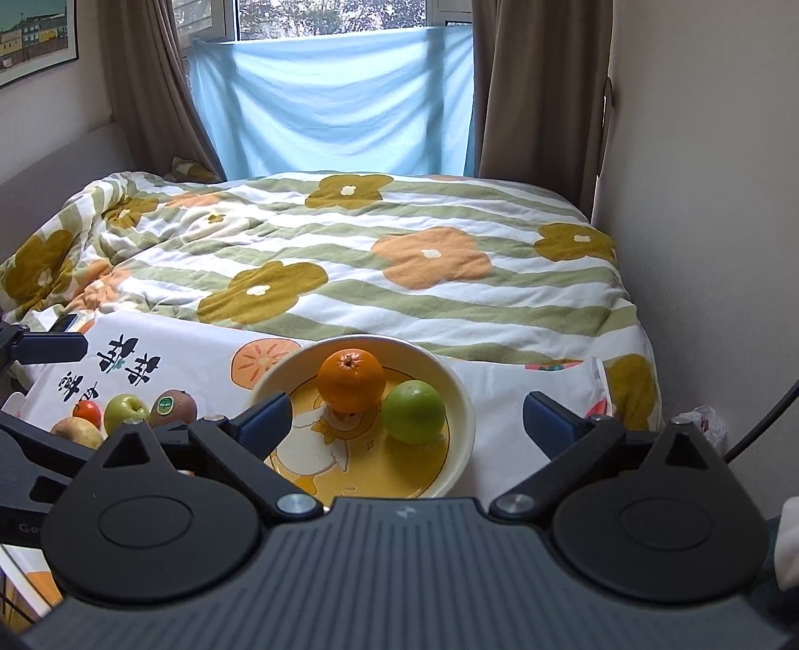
Question: Would shifting the kiwi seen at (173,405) to the left, in the camera's view, reduce its clearance from the green apple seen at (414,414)?
Answer: no

Question: Does dragging the white plastic bag seen at (705,418) rightward take it away from the middle of the image?
Answer: yes

Question: To pan the camera from the green apple toward the kiwi, which way should it turn, right or left?
Answer: left

